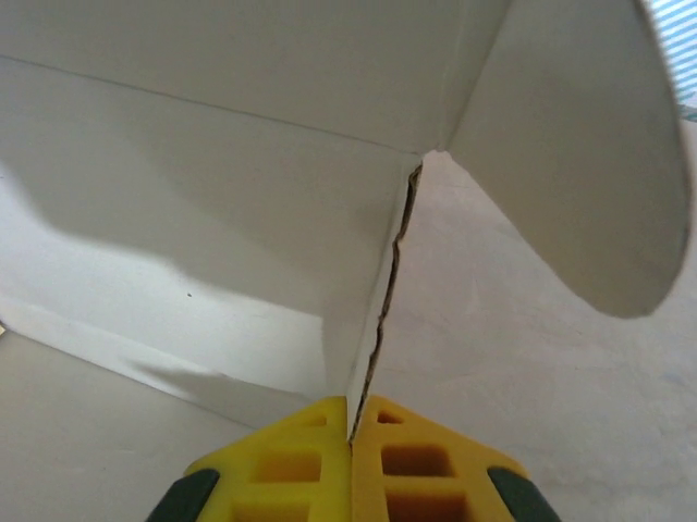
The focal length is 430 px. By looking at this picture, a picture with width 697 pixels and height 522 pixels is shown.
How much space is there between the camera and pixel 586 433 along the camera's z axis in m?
0.220

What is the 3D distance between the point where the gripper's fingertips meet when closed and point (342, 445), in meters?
0.023

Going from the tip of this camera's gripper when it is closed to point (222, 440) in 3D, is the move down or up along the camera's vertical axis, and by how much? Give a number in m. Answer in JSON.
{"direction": "down", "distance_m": 0.052}

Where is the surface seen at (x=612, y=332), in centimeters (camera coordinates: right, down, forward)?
(16.0, 4.2, 25.3)

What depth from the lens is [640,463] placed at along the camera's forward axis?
21.4 cm

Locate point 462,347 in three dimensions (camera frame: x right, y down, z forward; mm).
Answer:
(67, 48, 242)

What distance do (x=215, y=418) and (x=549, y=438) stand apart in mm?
170

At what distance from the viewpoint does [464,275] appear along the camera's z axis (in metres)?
0.268

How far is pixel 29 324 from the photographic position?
8.37 inches

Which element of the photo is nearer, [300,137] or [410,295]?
[300,137]

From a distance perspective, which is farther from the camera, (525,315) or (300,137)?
(525,315)

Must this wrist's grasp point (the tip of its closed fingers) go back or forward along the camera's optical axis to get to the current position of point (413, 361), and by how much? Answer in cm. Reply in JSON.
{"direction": "forward", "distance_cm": 14.3}

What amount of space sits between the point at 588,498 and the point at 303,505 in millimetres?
207

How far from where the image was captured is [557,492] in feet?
0.671

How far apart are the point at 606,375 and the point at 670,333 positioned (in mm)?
56

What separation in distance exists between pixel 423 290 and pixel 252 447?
0.201 m

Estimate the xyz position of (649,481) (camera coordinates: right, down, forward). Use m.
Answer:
(0.151, 0.108, 0.210)

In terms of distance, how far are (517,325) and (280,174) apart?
0.214m

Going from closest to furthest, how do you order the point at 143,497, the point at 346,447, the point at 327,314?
the point at 346,447
the point at 327,314
the point at 143,497

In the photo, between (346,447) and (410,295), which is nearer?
(346,447)

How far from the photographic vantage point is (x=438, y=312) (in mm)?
253

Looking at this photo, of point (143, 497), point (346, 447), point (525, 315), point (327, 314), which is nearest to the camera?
point (346, 447)

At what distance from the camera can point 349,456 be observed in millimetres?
67

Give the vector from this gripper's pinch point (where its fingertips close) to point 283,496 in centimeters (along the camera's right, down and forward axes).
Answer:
(-1.0, -0.3, -3.4)

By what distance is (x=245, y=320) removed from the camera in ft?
0.413

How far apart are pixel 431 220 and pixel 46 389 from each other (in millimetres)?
243

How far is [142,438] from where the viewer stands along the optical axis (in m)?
0.206
